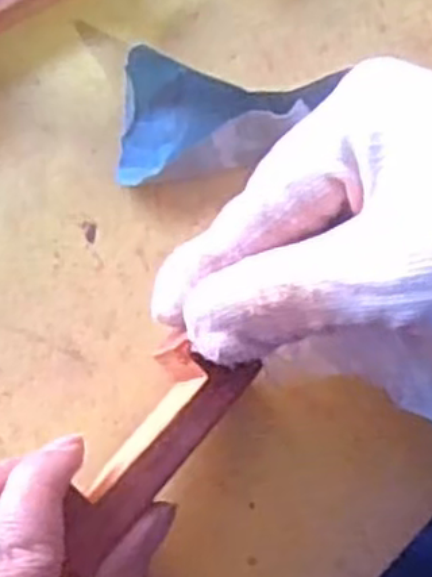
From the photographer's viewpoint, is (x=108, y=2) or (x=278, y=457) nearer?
(x=278, y=457)

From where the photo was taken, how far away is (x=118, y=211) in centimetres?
28.0

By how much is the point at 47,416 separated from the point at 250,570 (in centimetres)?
7.3

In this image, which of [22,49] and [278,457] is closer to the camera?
[278,457]

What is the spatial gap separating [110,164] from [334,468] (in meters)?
0.115

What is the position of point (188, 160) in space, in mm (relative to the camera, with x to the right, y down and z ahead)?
(-9, -39, 277)

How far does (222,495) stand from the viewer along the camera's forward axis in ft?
0.849

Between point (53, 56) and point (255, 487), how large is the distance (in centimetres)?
15.0

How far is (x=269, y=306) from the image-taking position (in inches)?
8.86

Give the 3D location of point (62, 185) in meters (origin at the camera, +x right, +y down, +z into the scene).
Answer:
(-0.048, -0.032, 0.281)

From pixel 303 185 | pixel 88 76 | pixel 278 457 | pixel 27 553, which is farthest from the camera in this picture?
pixel 88 76

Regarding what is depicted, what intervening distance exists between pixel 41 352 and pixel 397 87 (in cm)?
12.5

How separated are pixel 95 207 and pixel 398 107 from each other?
101 millimetres

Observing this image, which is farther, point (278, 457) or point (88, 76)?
point (88, 76)

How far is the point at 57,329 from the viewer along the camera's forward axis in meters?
0.268

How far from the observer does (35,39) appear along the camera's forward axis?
292mm

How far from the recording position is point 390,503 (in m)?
0.268

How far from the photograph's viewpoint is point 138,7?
0.976ft

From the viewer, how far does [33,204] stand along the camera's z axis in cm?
27.9

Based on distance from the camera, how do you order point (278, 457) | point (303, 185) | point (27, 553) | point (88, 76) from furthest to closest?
point (88, 76)
point (278, 457)
point (303, 185)
point (27, 553)

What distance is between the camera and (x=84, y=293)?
272mm

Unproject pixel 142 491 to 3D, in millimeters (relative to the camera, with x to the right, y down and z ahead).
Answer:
(-19, 52, 230)
